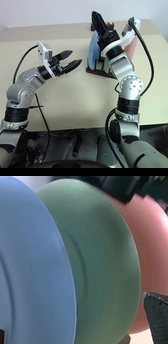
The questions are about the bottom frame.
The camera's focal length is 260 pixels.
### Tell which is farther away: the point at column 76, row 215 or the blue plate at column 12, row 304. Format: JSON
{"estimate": "point at column 76, row 215"}

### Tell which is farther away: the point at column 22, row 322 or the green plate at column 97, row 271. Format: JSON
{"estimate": "green plate at column 97, row 271"}

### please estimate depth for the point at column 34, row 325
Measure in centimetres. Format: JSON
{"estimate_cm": 17.1}

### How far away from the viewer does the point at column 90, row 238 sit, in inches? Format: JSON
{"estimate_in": 8.1}

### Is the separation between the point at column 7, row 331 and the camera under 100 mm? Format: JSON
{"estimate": false}

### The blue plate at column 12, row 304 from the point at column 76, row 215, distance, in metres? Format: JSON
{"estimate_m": 0.086}

